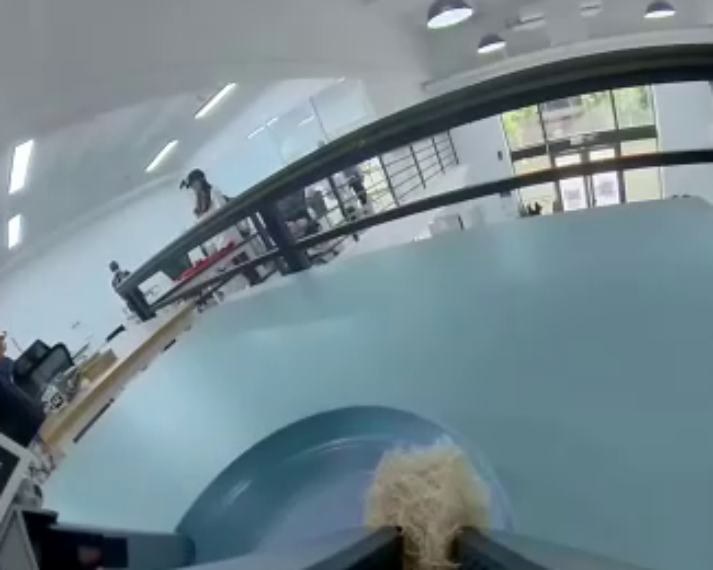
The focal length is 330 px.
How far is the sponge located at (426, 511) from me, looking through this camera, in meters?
0.086 meters
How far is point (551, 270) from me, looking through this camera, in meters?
0.353 meters
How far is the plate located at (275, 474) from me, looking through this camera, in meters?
0.238 meters
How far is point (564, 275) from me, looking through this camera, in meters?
0.332 meters
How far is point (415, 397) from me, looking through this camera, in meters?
0.265 meters
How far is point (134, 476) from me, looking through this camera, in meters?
0.367 meters
